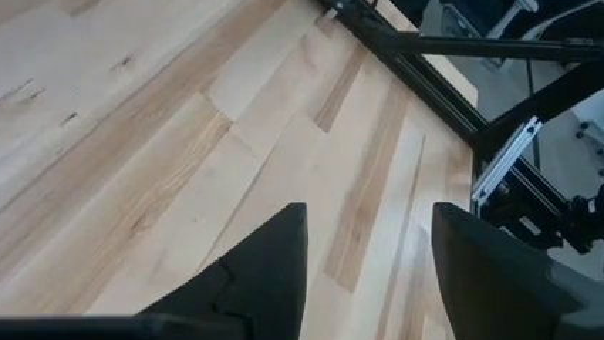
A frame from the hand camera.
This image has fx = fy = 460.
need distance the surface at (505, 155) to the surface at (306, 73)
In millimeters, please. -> 320 millimeters
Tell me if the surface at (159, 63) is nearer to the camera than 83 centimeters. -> Yes
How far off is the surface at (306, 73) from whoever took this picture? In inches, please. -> 21.4 inches
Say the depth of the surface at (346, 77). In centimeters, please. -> 59.3 centimeters
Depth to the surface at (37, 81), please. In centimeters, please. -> 33.8 centimeters
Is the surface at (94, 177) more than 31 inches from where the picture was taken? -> No
